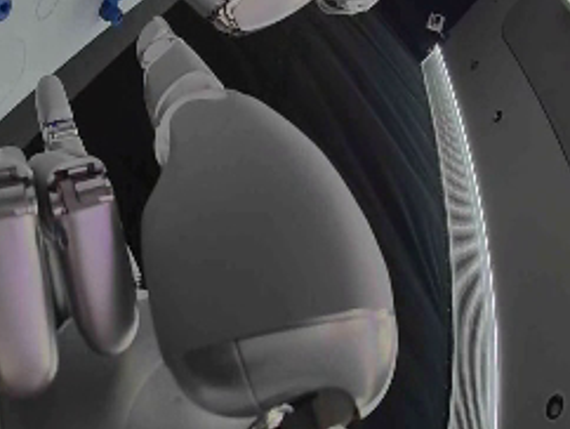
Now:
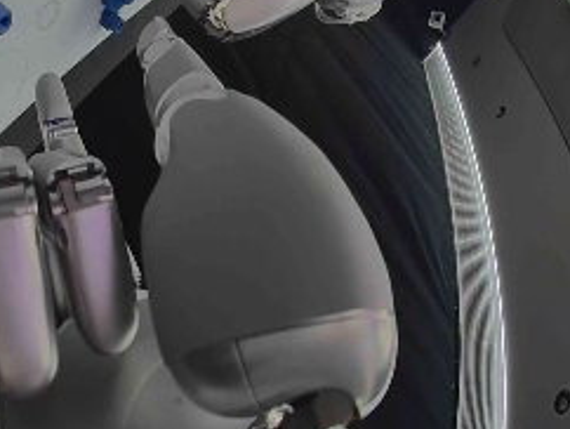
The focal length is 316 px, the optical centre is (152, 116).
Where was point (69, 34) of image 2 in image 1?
[68, 23]
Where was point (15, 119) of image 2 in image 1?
[13, 107]
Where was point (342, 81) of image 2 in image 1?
[340, 80]
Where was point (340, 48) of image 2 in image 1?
[340, 47]
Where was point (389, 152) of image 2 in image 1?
[386, 152]
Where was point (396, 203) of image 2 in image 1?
[392, 204]
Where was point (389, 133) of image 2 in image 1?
[387, 133]
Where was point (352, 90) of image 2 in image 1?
[350, 90]
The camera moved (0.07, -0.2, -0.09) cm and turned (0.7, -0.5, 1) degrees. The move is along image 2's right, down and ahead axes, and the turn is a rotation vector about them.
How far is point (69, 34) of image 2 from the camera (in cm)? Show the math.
Match in image 1: (68, 23)
Lens distortion: too large to triangulate
Depth by eye ≈ 27.6 cm
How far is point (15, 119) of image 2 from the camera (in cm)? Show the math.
Match in image 1: (13, 107)
Lens distortion: too large to triangulate
Depth by eye ≈ 27.3 cm
